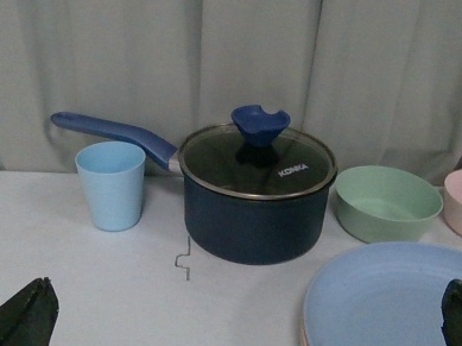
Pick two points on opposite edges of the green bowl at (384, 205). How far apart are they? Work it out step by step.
True size ≈ 11.6 cm
Edge pixels: (335, 203), (442, 203)
Apparent size = 442 - 335 = 107 px
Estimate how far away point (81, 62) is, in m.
0.538
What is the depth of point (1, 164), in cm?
64.7
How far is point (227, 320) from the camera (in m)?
0.431
